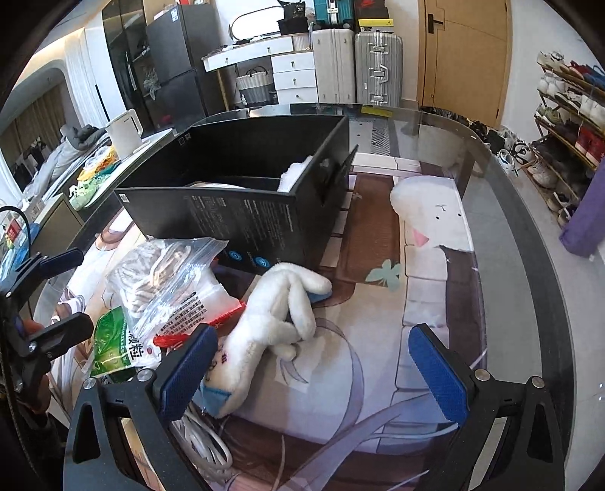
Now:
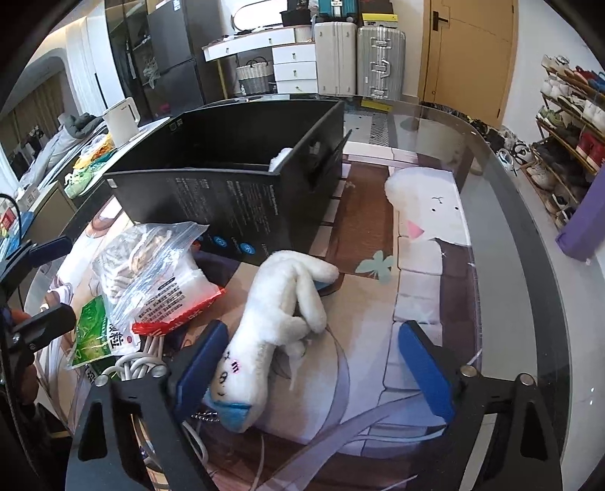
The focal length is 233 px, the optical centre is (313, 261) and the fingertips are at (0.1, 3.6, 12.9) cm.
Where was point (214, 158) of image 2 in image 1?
[223, 172]
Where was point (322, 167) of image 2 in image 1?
[332, 182]
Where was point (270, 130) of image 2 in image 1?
[278, 145]
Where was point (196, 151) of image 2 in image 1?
[204, 164]
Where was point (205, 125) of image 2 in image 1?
[212, 139]
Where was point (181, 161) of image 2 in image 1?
[190, 175]
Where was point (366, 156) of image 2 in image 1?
[370, 167]
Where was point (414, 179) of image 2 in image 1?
[418, 188]
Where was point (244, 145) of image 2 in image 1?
[252, 160]
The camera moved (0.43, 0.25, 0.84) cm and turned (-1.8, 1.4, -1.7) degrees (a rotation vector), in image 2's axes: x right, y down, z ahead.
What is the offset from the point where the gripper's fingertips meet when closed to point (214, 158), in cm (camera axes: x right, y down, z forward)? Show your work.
Match in image 1: (223, 172)
Lens distortion: too large to triangulate
Depth ≈ 22.7 cm
Right of the camera ≈ -11.2 cm
Down from the camera ≈ -11.7 cm
From the fingertips = (right, down, depth) - fingertips = (-11.2, -11.7, 22.7) - (0.1, 3.6, 12.9) = (-11.3, -15.3, 9.8) cm
Is that point where the fingertips would close? no
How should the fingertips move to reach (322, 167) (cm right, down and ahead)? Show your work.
Match in image 1: (332, 182)
Lens distortion: small
Without the rotation = (332, 182) rotated by (1.8, -1.4, 1.7) degrees = (329, 174)
Parallax in x = 329 - 322 = 7 px, too small to triangulate
Depth ≈ 14.0 cm
Right of the camera ≈ 0.6 cm
Down from the camera ≈ -6.0 cm
From the fingertips = (right, down, depth) - fingertips = (0.6, -6.0, 14.0) - (0.1, 3.6, 12.9) = (0.5, -9.6, 1.1) cm
Is that point where the fingertips would close? no
